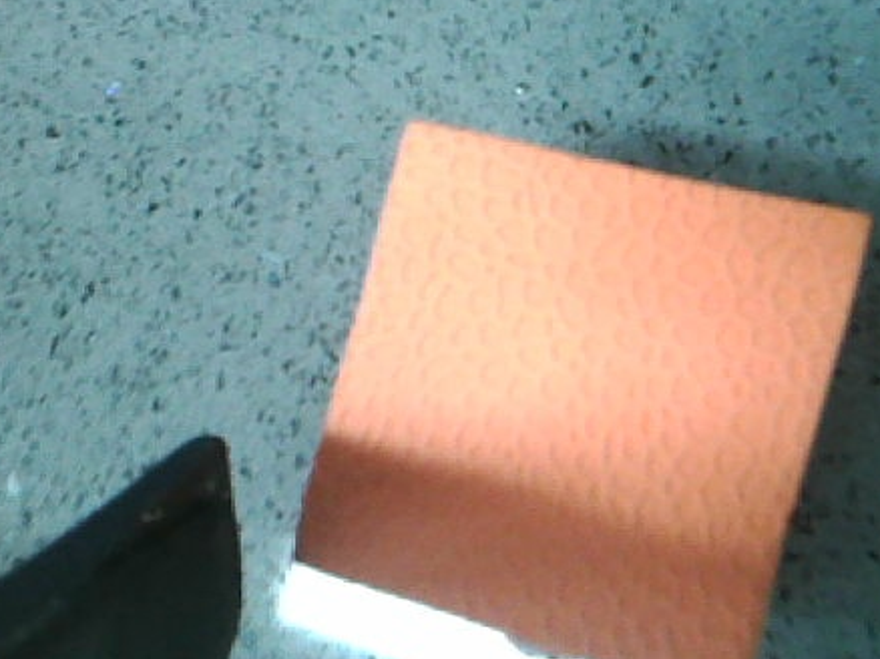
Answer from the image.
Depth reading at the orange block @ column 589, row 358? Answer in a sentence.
The orange block @ column 589, row 358 is at a depth of 12 centimeters.
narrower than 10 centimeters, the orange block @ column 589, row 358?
Yes
